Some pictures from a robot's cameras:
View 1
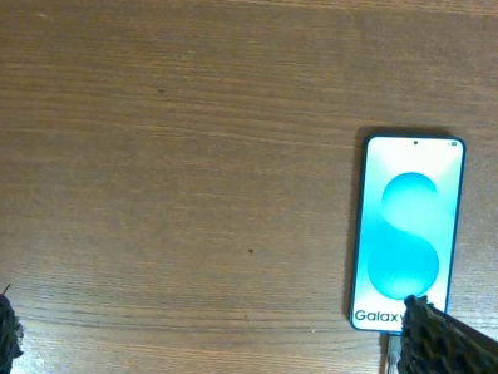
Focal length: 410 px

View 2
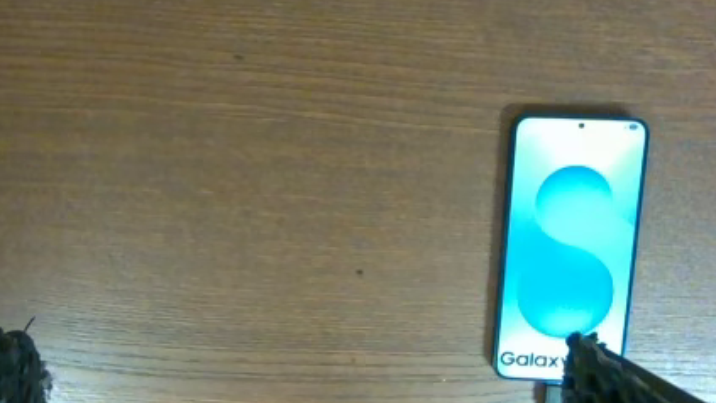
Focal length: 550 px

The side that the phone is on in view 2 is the right.
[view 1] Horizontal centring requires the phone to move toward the left.
